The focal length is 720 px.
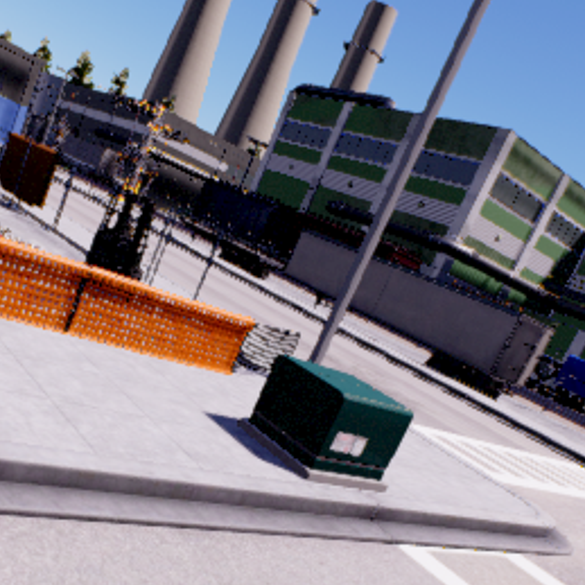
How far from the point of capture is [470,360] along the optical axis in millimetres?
32077

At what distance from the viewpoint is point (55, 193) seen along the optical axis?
1740 inches

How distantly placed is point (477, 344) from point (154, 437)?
26.3m

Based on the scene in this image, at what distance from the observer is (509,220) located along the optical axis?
188 feet

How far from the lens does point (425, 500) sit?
9774 millimetres

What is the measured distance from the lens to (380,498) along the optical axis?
8.83m

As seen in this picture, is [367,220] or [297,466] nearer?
[297,466]

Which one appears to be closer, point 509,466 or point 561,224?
point 509,466

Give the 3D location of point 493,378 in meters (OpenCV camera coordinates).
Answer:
(8.34, 3.90, 31.52)

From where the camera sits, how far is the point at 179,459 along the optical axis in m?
7.10

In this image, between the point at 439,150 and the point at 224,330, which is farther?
the point at 439,150

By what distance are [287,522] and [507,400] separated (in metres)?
30.6

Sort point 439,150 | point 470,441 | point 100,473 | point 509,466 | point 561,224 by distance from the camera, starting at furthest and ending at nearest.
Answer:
point 561,224, point 439,150, point 470,441, point 509,466, point 100,473

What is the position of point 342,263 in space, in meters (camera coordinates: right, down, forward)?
(2.43, -1.18, 39.59)

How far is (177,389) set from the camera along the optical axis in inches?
387

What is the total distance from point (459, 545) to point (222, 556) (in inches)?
171

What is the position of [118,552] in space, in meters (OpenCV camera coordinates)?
(-1.35, 2.02, 5.23)

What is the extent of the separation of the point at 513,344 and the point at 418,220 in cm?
2696

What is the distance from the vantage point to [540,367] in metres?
55.8

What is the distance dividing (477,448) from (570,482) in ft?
9.99

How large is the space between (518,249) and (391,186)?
48252 mm

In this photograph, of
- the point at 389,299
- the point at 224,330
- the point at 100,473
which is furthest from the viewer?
the point at 389,299

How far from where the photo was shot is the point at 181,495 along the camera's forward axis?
657cm
